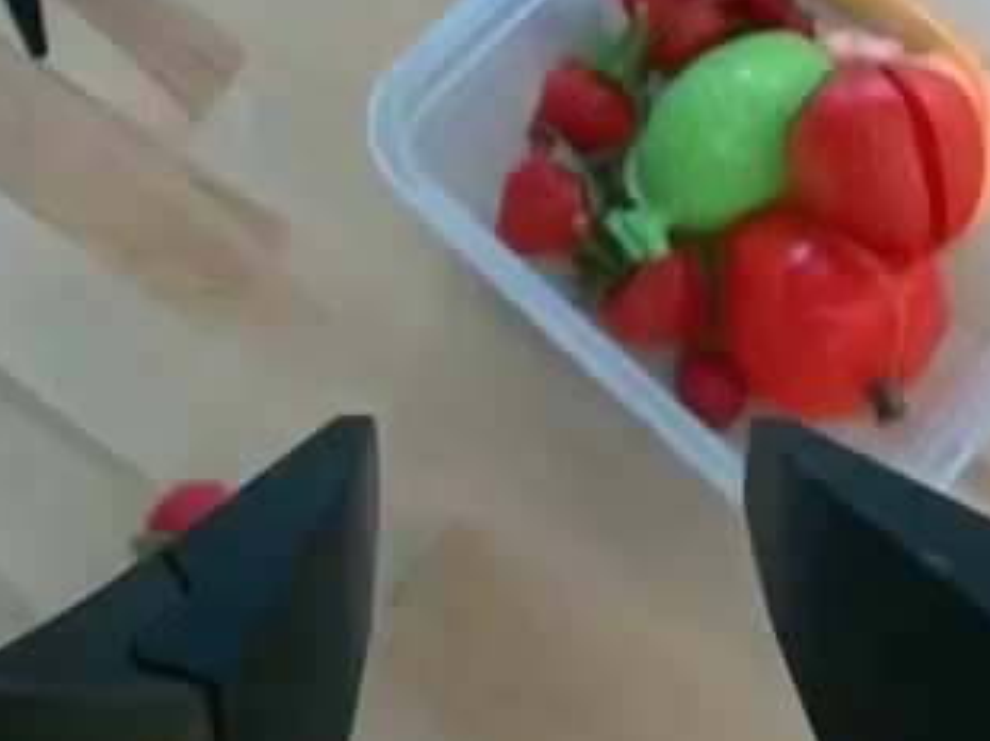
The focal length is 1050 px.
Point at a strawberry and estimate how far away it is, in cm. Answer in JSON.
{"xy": [656, 308], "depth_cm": 28.9}
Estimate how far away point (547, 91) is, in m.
0.311
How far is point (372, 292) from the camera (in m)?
0.324
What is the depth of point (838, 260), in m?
0.272
